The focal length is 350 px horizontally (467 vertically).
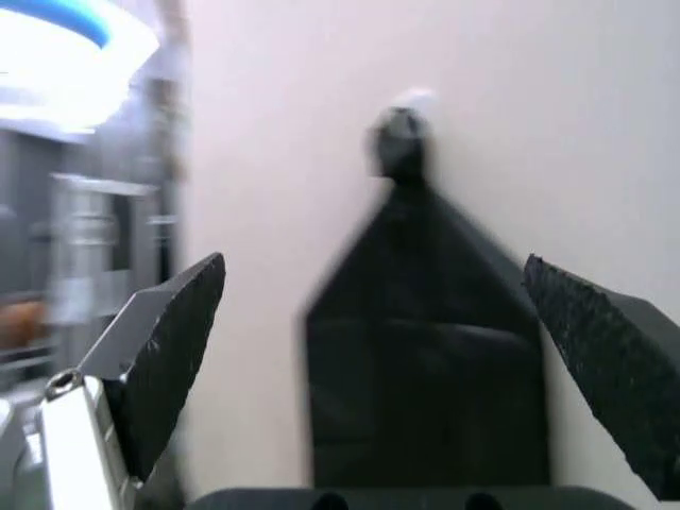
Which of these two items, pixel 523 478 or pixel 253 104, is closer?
pixel 523 478

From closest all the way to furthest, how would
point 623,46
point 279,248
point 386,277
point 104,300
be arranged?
point 623,46 < point 386,277 < point 279,248 < point 104,300

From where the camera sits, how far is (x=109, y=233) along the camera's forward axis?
114.0 cm

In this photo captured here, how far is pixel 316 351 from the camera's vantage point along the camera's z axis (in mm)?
449

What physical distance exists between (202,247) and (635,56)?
2.407 feet

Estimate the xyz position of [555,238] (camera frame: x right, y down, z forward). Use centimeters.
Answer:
(20.6, -1.3, 32.1)

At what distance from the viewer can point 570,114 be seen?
315mm

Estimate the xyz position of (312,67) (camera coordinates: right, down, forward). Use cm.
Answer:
(-3.7, -22.5, 54.3)

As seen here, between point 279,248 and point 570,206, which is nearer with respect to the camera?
point 570,206

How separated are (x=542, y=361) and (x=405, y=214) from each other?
17.5cm

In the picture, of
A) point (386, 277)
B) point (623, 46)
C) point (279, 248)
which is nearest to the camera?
point (623, 46)

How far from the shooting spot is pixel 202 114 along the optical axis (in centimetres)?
76.4

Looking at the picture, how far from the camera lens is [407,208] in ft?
1.280

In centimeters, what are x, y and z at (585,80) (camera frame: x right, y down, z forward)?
(22.6, -12.0, 30.7)

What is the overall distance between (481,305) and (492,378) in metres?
0.051

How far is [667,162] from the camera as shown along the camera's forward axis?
10.66 inches

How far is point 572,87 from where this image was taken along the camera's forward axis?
1.030ft

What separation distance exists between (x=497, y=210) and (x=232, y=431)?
56.6 cm

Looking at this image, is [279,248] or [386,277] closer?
[386,277]

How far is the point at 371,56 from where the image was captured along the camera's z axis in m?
0.468

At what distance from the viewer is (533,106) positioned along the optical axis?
335 millimetres

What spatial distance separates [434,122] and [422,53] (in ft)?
0.228

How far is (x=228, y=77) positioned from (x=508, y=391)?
65.3 cm
